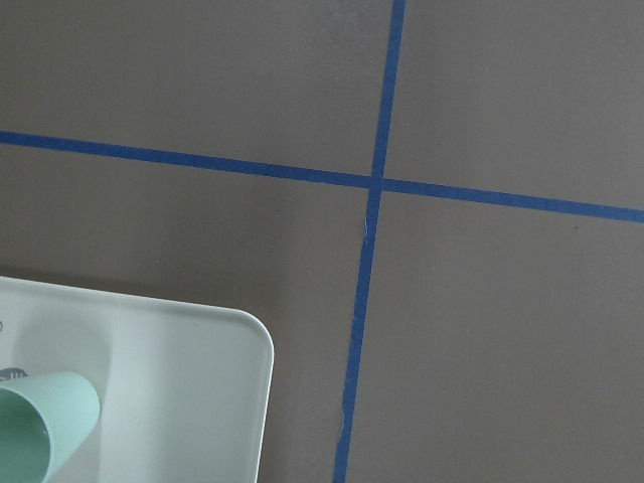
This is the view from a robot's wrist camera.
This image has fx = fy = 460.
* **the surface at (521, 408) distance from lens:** 37.2 centimetres
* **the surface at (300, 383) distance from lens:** 37.1 centimetres
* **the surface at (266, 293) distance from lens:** 37.5 centimetres
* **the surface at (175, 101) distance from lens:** 38.3 centimetres
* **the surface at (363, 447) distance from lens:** 36.9 centimetres
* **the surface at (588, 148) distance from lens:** 38.3 centimetres
